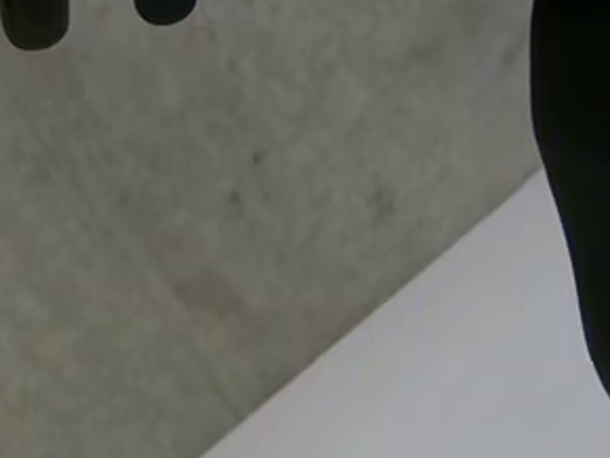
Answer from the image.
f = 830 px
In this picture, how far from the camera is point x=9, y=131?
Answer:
About 62.0 cm.
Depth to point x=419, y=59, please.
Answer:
Its depth is about 79.1 cm.
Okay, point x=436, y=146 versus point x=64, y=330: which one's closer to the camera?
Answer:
point x=64, y=330
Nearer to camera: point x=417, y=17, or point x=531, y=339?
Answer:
Pretty sure it's point x=531, y=339.
